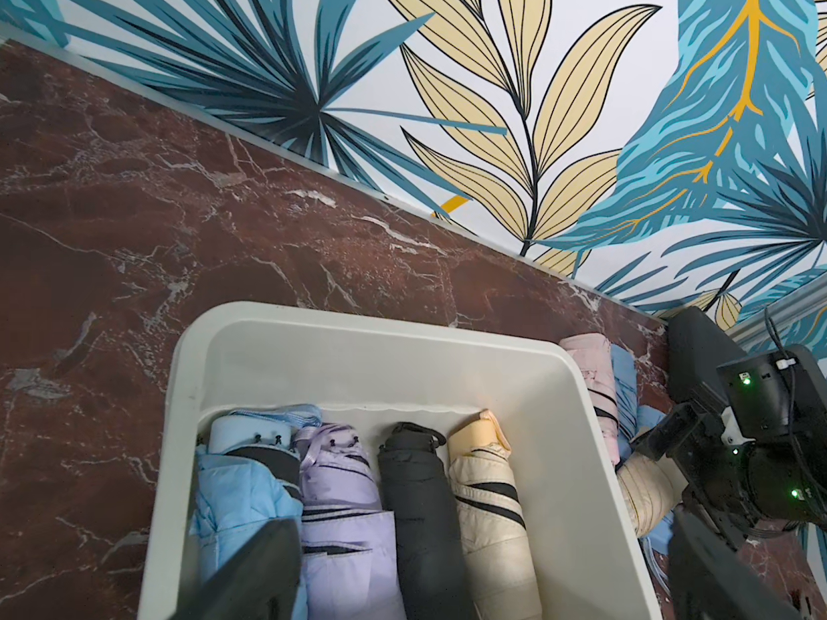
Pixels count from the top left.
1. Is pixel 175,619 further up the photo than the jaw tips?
No.
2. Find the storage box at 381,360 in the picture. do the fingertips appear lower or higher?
Lower.
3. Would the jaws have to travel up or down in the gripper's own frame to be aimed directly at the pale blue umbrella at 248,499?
Down.
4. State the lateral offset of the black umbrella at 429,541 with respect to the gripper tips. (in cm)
Left: 3.7 centimetres.
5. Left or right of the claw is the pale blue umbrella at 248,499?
Left.
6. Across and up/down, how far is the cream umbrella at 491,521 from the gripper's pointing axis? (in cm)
Right: 1.0 centimetres / down: 24.3 centimetres.
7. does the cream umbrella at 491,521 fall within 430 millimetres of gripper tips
Yes.
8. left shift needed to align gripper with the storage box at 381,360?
Yes.
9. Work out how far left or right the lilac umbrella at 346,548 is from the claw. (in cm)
Left: 8.9 centimetres.
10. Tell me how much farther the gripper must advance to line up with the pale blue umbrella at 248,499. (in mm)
126 millimetres.
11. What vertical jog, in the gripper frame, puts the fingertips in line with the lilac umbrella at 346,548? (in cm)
Down: 19.7 centimetres.
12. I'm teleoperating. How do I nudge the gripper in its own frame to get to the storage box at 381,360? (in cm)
Left: 7.0 centimetres / down: 10.4 centimetres / forward: 19.9 centimetres.
